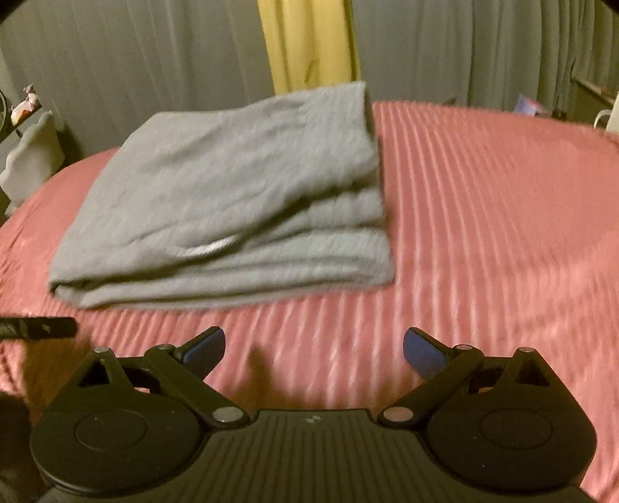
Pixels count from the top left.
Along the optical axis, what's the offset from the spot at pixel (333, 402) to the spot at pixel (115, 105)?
26.6 inches.
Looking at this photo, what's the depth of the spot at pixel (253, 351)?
6.8 inches.
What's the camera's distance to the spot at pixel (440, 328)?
6.8 inches.
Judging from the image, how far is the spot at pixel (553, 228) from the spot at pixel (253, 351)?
11.8 inches.
